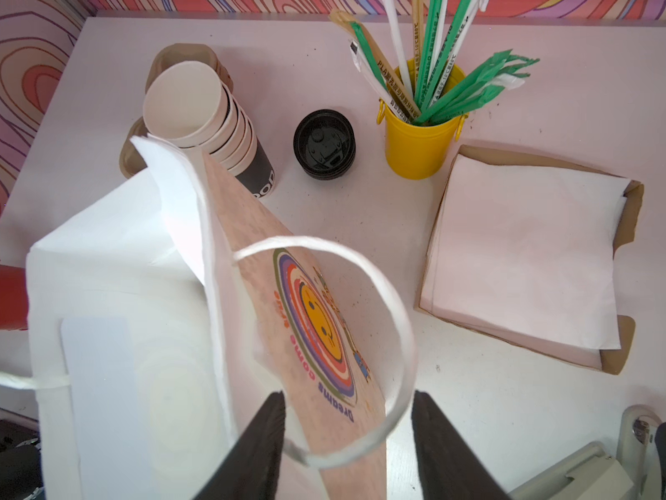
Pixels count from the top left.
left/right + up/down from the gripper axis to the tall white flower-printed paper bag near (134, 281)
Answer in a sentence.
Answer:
Aligning the claw with the tall white flower-printed paper bag near (134, 281) in gripper coordinates takes 15.6 centimeters left and 2.3 centimeters down.
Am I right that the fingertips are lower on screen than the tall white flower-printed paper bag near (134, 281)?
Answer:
Yes.
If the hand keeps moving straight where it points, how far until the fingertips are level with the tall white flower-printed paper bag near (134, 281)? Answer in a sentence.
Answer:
To be level with the tall white flower-printed paper bag near (134, 281), the gripper must still advance 10.8 centimeters.
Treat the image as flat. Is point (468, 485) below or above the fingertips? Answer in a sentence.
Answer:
Point (468, 485) appears below the fingertips in the image.
